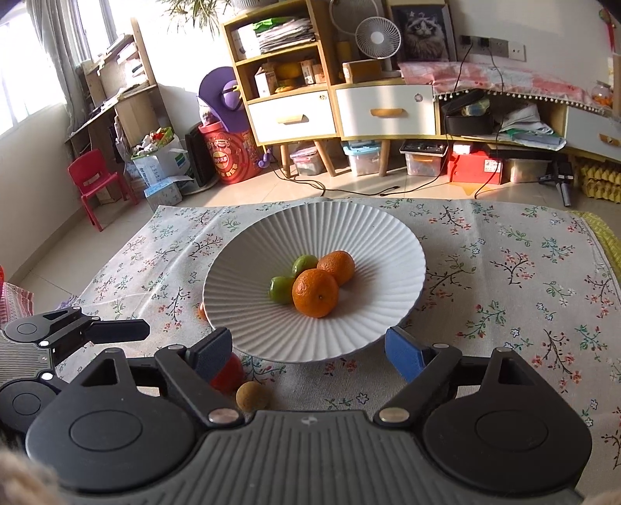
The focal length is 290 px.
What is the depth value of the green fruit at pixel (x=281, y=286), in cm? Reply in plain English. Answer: The camera is 26.5 centimetres from the green fruit at pixel (x=281, y=286).
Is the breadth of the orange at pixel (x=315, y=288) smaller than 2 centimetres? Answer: nope
